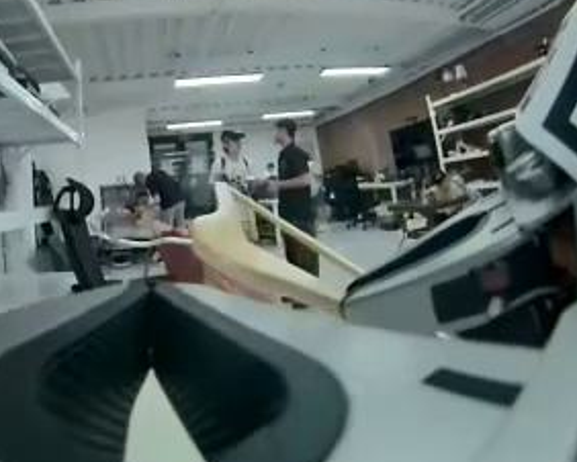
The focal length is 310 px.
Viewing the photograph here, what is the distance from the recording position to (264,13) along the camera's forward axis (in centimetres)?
257.5

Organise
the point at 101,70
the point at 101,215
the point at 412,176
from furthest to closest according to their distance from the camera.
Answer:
the point at 412,176 → the point at 101,215 → the point at 101,70

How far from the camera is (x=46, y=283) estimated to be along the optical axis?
1315 mm

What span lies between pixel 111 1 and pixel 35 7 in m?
1.720

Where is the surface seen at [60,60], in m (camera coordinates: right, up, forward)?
(-1.151, 0.870, 1.125)

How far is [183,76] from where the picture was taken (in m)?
3.626

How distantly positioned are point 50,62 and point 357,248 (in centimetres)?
433.2

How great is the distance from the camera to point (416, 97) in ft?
16.739

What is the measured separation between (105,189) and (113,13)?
11.138 feet

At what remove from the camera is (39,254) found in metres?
1.663

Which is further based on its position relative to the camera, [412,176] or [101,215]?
[412,176]

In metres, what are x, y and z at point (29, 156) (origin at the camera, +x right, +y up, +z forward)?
(-1.676, 0.410, 1.509)

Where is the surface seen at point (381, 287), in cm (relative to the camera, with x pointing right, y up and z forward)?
(4.3, -2.6, 15.7)

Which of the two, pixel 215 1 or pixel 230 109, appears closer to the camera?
pixel 215 1

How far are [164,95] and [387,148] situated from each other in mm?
3899

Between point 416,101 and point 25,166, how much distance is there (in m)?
5.590

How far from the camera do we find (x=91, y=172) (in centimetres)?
442.6

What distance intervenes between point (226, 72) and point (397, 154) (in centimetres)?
328.0

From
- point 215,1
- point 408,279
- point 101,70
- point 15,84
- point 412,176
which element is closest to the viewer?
point 408,279

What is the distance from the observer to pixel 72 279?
1.422 meters

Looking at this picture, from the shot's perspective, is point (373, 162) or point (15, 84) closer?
point (15, 84)

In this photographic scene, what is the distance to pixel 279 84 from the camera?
15.658 ft

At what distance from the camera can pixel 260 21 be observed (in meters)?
2.983
